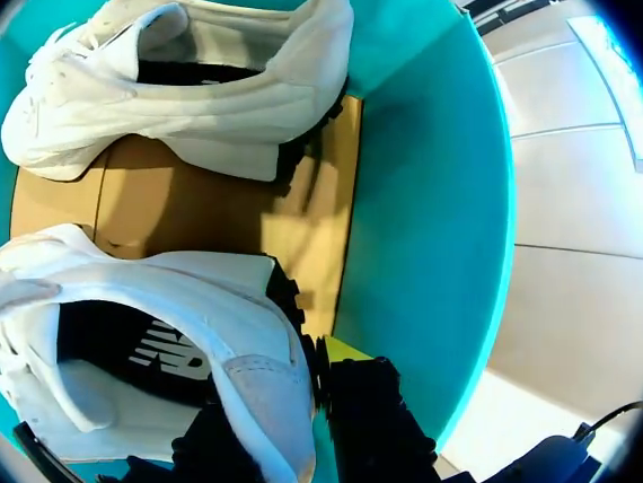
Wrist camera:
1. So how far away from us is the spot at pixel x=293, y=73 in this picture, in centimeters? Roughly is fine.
7
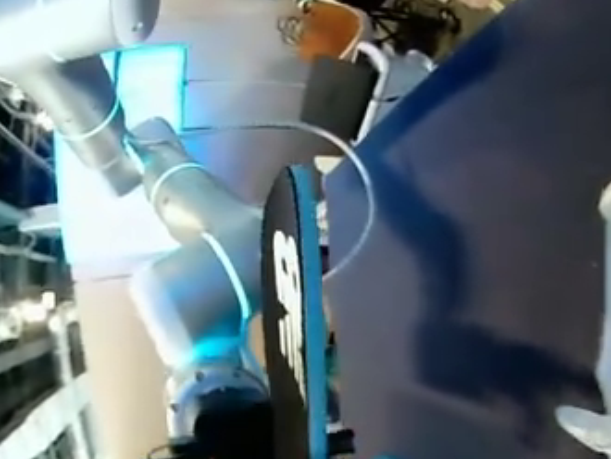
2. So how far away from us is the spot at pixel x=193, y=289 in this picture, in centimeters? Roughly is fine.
36
